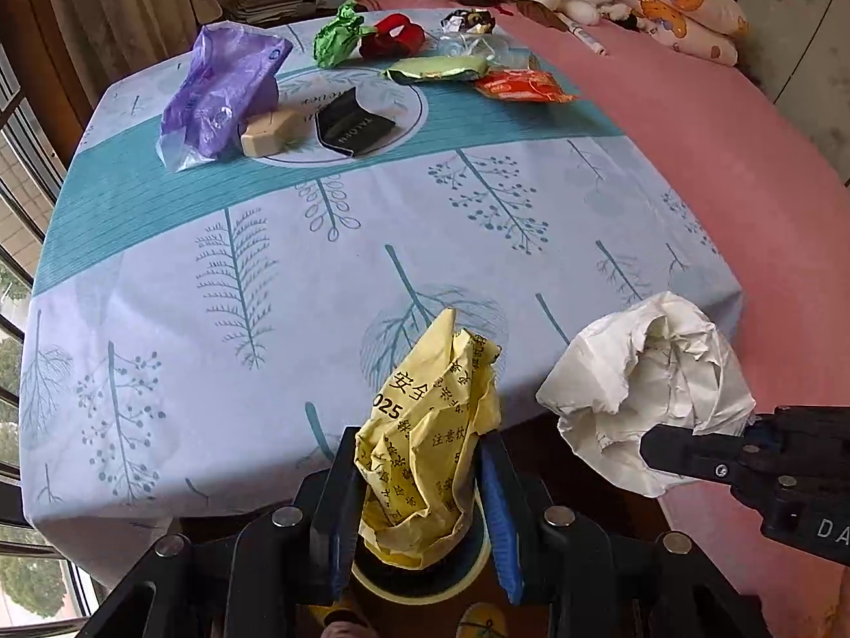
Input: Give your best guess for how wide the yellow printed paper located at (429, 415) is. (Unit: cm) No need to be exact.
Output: roughly 3cm
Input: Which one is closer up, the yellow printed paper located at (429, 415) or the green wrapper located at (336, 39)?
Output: the yellow printed paper
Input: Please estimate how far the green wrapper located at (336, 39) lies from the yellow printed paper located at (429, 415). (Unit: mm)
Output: roughly 456mm
